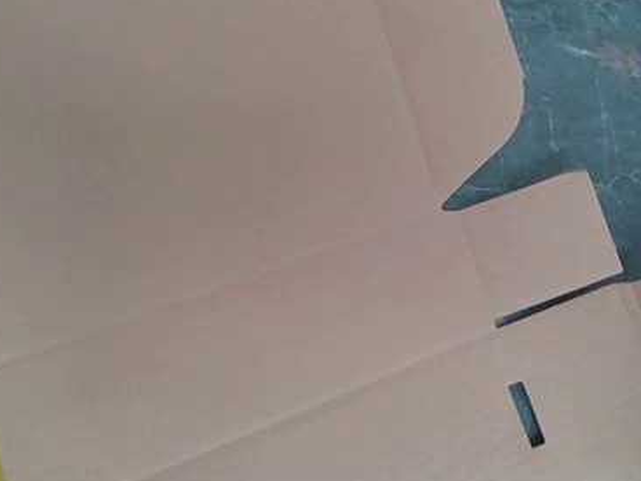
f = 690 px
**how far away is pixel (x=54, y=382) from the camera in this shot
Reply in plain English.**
I'd estimate 17.7 cm.

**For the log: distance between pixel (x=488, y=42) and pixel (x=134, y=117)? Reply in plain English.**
11.9 cm

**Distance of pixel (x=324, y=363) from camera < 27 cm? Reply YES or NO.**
YES

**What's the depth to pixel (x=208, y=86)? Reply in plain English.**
About 19.8 cm from the camera.

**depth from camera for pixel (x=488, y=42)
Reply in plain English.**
The camera is 22.7 cm from pixel (x=488, y=42).

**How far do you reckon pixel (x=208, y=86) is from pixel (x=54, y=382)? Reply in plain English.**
9.1 cm or so.

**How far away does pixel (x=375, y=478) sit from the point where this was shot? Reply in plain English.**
Somewhere near 19.8 cm.

